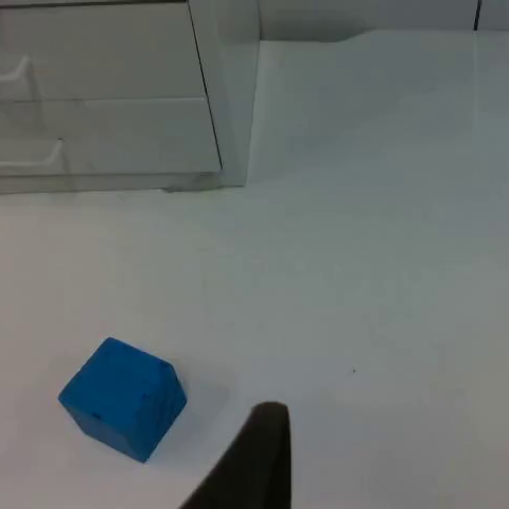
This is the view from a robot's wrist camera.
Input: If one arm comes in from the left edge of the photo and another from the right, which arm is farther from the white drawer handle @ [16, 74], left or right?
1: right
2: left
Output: 1
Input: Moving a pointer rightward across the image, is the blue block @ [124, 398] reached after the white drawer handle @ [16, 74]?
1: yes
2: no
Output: 1
